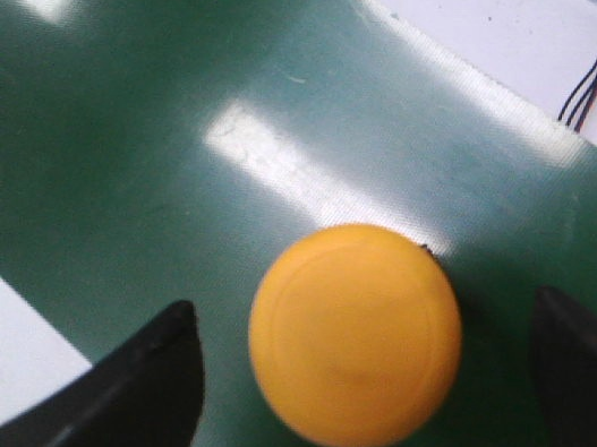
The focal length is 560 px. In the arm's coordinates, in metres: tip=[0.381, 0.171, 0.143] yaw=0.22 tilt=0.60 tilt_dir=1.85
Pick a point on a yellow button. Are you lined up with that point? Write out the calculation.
Yellow button: pixel (356, 321)
Going straight down, the gripper lands at: (373, 337)
Gap right in the image: about -0.002 m
Gap up in the image: about 0.004 m
Image right, in the arm's axes = (cos(yaw), sin(yaw)) = (cos(0.22), sin(0.22)) = (0.976, 0.218)
Image up, in the arm's axes = (-sin(yaw), cos(yaw)) = (-0.218, 0.976)
Move = gap right * image right + gap up * image up = -0.002 * (0.976, 0.218) + 0.004 * (-0.218, 0.976) = (-0.003, 0.003) m
Goal = tip + move = (0.381, 0.171) + (-0.003, 0.003) = (0.378, 0.174) m
Distance to move = sqrt((-0.003)^2 + 0.003^2) = 0.004 m
Lined up (within 0.02 m)? 0.004 < 0.02, so yes
